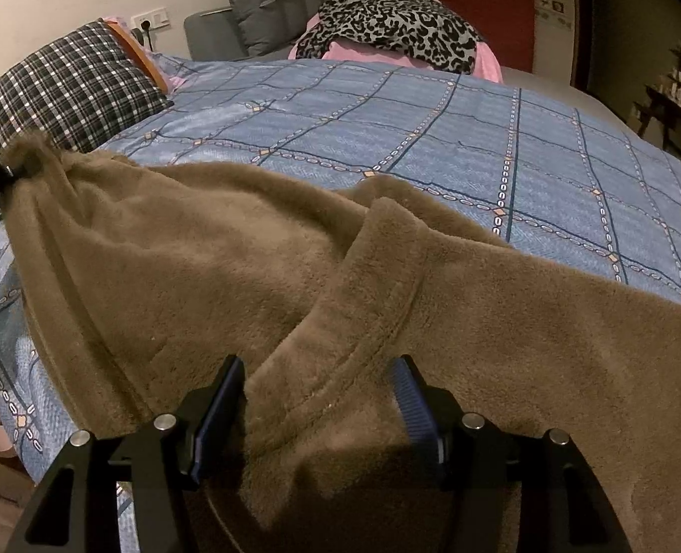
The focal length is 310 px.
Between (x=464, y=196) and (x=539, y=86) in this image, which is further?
(x=539, y=86)

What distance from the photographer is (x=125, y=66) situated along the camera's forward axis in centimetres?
44.9

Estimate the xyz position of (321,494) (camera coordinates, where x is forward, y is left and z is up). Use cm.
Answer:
(8.8, 0.5, -7.5)

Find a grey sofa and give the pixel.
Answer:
(269,1)

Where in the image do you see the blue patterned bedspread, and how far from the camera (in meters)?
[470, 131], 0.377 meters

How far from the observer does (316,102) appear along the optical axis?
0.47 metres

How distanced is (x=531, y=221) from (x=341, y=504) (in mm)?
268

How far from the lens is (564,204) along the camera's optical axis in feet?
0.85

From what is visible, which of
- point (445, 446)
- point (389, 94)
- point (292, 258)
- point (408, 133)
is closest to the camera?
point (445, 446)

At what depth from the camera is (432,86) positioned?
19.22 inches

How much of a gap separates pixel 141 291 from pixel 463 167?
1.048ft

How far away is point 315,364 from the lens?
4.44 inches

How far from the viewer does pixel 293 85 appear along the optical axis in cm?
53.1

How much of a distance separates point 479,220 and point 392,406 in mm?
195

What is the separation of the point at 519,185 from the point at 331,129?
0.806 feet

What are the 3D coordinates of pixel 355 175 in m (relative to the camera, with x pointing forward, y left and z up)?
(0.295, -0.016, 0.100)

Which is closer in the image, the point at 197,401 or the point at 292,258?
the point at 197,401

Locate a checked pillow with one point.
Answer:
(65, 91)

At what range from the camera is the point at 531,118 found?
1.358 feet

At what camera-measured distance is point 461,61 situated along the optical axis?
0.75 meters
